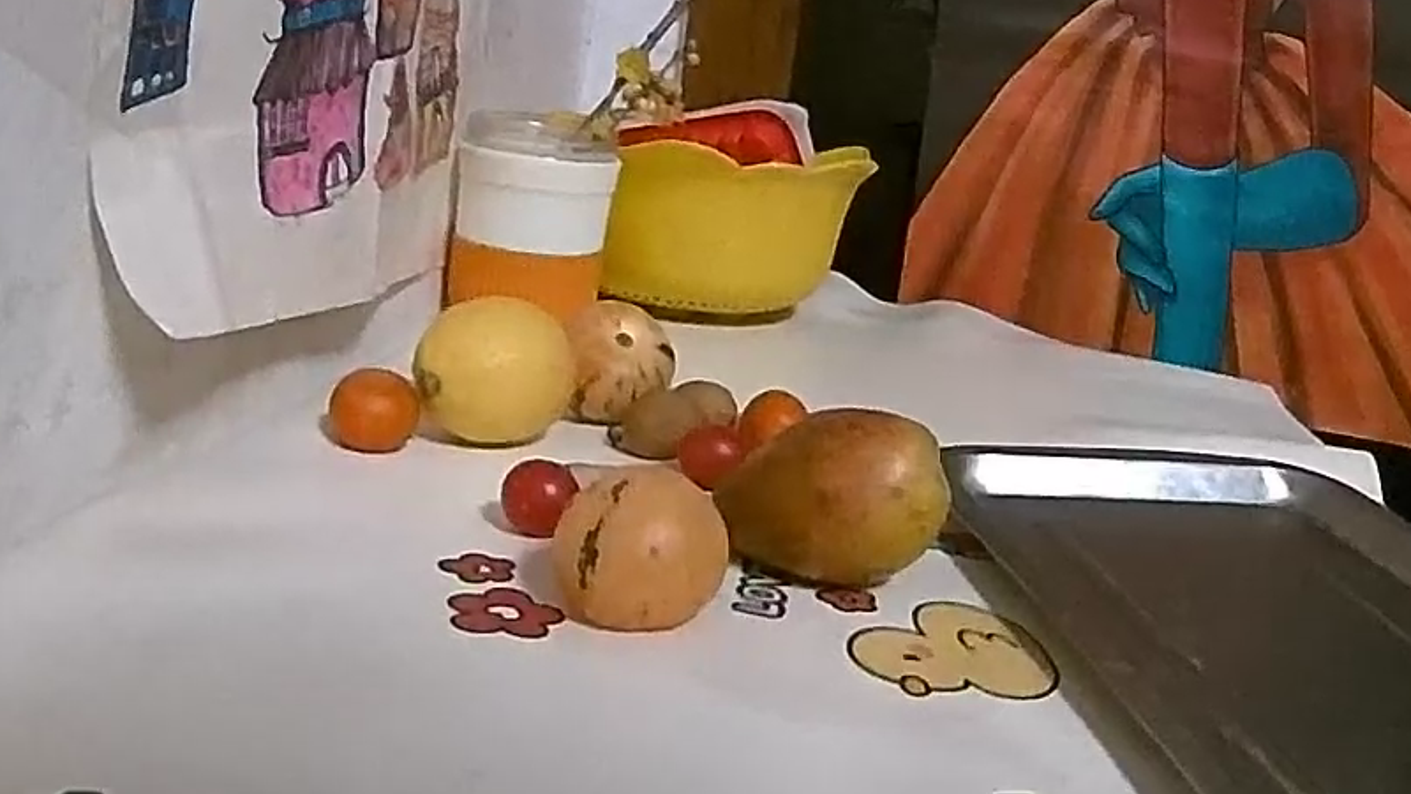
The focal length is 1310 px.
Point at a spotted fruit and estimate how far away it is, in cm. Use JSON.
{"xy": [623, 360], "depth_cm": 52.1}
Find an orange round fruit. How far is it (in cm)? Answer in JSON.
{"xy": [641, 547], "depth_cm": 34.0}
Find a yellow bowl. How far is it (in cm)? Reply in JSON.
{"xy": [731, 228], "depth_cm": 70.9}
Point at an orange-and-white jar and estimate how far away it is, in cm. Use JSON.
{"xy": [535, 228], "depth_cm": 65.2}
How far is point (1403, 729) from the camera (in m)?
0.321
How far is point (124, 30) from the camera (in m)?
0.365
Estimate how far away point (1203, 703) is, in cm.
33.3
